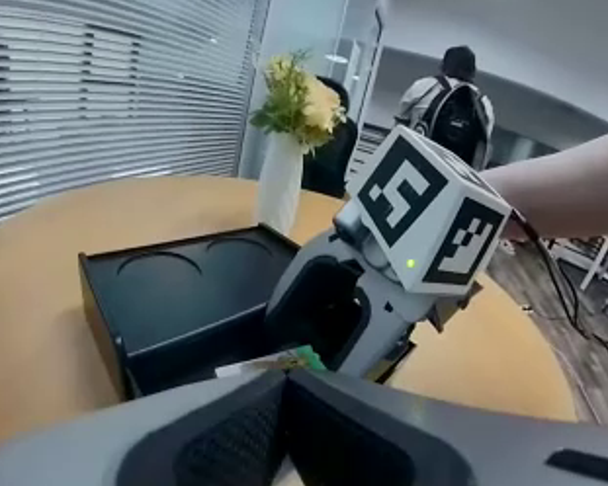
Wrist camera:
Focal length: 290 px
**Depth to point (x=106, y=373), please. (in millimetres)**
228 millimeters

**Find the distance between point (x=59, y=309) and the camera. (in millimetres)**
270 millimeters

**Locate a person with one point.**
(x=448, y=100)

